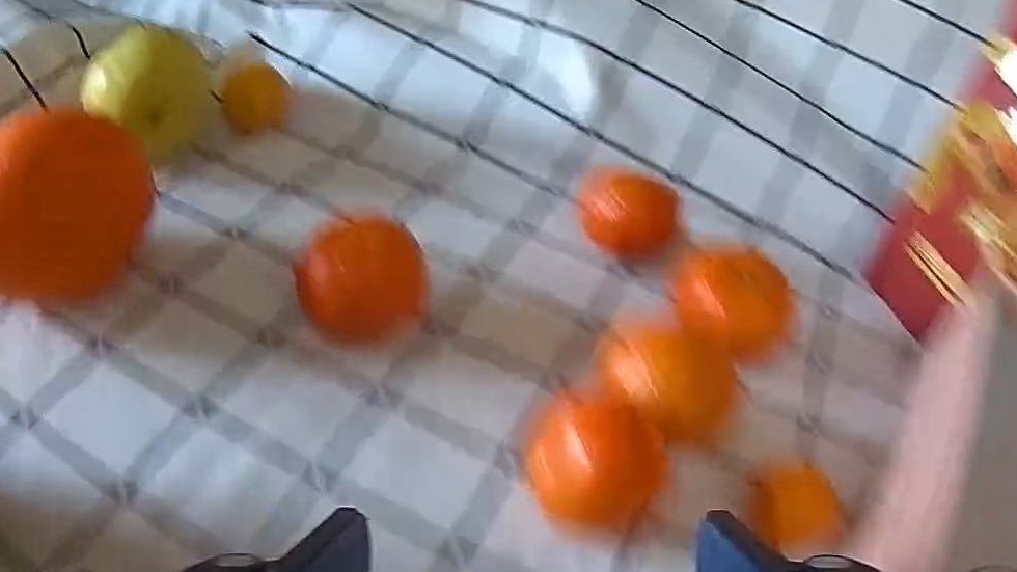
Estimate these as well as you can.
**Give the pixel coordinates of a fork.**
No fork in view, so I can't say.

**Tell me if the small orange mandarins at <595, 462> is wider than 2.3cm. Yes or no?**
yes

